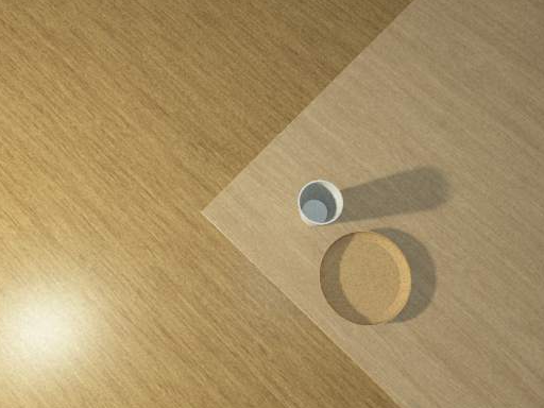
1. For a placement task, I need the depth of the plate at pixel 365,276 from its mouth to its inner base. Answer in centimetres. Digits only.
2
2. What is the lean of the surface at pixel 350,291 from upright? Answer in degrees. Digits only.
90
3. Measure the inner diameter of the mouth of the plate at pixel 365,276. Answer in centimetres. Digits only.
19
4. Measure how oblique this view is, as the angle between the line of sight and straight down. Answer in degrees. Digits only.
12
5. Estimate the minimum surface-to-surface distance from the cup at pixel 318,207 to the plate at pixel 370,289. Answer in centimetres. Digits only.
4
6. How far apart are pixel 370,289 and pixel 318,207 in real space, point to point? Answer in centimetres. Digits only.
20
